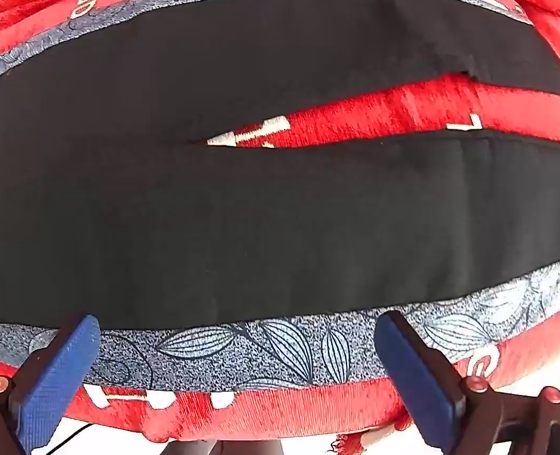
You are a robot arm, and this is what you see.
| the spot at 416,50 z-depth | 0.238 m. |
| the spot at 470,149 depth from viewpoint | 0.221 m. |
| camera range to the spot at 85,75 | 0.239 m. |
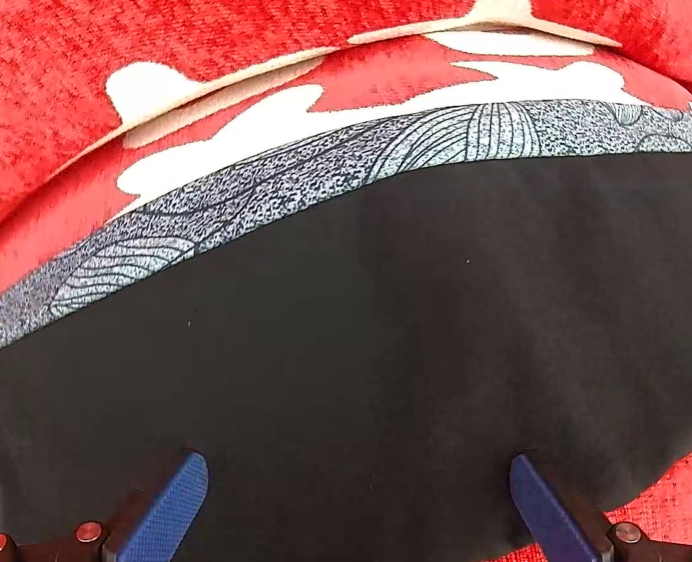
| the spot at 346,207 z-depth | 0.150 m. |
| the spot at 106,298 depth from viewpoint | 0.155 m. |
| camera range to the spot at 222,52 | 0.162 m. |
